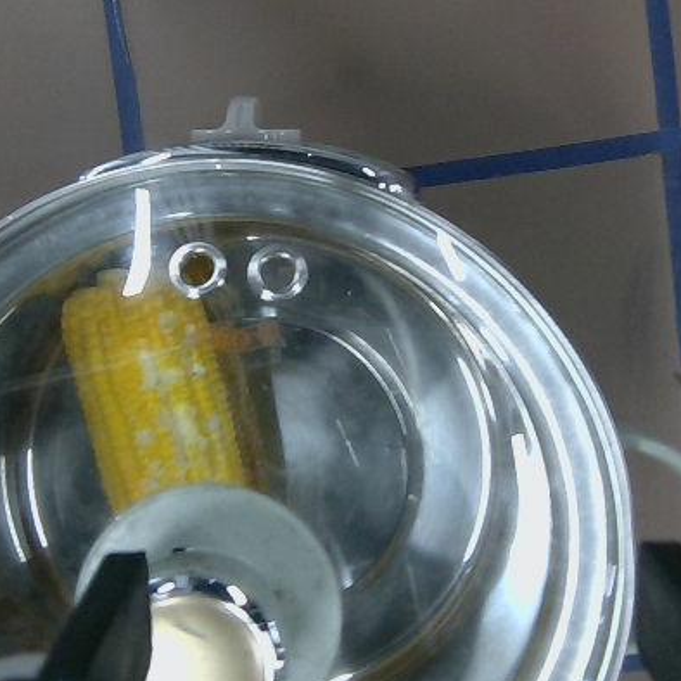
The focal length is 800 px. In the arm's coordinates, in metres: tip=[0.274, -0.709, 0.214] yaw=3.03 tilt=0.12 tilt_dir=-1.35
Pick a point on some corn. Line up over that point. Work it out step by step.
Corn: at (142, 355)
Where the gripper would land: (375, 413)
Offset right in the picture ≈ -0.081 m
Offset up in the picture ≈ 0.031 m
Picture right, in the arm's axes = (cos(yaw), sin(yaw)) = (cos(3.03), sin(3.03)) = (-0.994, 0.111)
Picture up, in the arm's axes = (-sin(yaw), cos(yaw)) = (-0.111, -0.994)
Move = offset right * picture right + offset up * picture up = -0.081 * (-0.994, 0.111) + 0.031 * (-0.111, -0.994) = (0.077, -0.040) m
New position = tip + move = (0.274, -0.709) + (0.077, -0.040) = (0.351, -0.749) m
Length of the move = sqrt(0.077^2 + (-0.040)^2) = 0.087 m
Lined up before moving (within 0.02 m)? 0.087 >= 0.02, so no
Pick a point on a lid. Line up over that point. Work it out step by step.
Lid: at (230, 315)
Where the gripper would land: (375, 413)
Offset right in the picture ≈ -0.054 m
Offset up in the picture ≈ 0.043 m
Picture right, in the arm's axes = (cos(yaw), sin(yaw)) = (cos(3.03), sin(3.03)) = (-0.994, 0.111)
Picture up, in the arm's axes = (-sin(yaw), cos(yaw)) = (-0.111, -0.994)
Move = offset right * picture right + offset up * picture up = -0.054 * (-0.994, 0.111) + 0.043 * (-0.111, -0.994) = (0.049, -0.049) m
New position = tip + move = (0.274, -0.709) + (0.049, -0.049) = (0.323, -0.758) m
Length of the move = sqrt(0.049^2 + (-0.049)^2) = 0.069 m
Lined up before moving (within 0.02 m)? 0.069 >= 0.02, so no
